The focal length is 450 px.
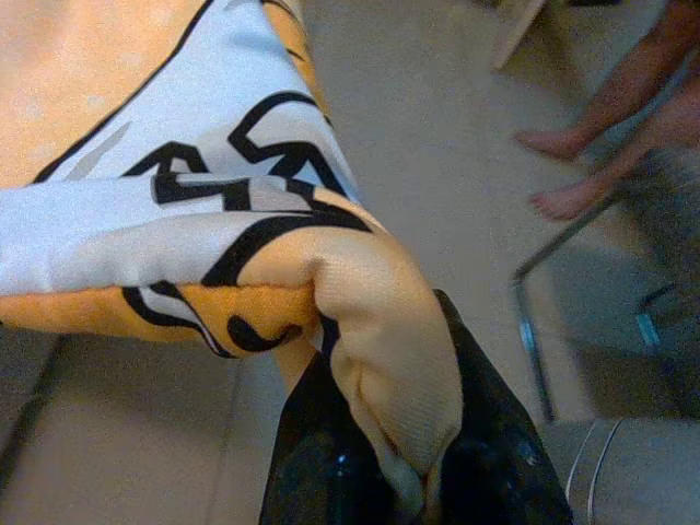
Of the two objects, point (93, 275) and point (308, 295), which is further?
point (93, 275)

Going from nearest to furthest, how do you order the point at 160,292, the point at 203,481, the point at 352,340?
1. the point at 352,340
2. the point at 160,292
3. the point at 203,481

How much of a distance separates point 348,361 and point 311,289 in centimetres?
1.2

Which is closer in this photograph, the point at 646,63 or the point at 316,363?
the point at 316,363

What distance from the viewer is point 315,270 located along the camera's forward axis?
6.1 centimetres

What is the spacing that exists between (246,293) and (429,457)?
3.4cm

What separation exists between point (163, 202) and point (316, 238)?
0.041 meters

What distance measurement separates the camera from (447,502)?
0.058 meters

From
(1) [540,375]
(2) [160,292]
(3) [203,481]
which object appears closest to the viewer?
(2) [160,292]

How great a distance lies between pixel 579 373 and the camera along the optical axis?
2.814 feet

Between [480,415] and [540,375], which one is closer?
[480,415]

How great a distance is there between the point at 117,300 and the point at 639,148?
108.0 centimetres

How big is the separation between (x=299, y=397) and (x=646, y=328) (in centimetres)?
107.8

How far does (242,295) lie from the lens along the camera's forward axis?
0.221 feet

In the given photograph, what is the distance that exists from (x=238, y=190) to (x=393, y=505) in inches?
2.20

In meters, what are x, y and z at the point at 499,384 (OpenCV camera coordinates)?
(0.020, 0.017, 0.063)

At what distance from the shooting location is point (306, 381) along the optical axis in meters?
0.067

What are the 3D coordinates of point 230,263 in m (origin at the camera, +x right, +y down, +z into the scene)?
(-0.019, 0.000, 0.067)

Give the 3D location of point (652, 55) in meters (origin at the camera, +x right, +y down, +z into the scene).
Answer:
(0.628, -0.441, 0.949)

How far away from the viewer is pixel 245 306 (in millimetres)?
67

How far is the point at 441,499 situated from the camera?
5.9 centimetres

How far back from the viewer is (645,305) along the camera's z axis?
3.149 feet

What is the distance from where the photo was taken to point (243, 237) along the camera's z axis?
67 millimetres
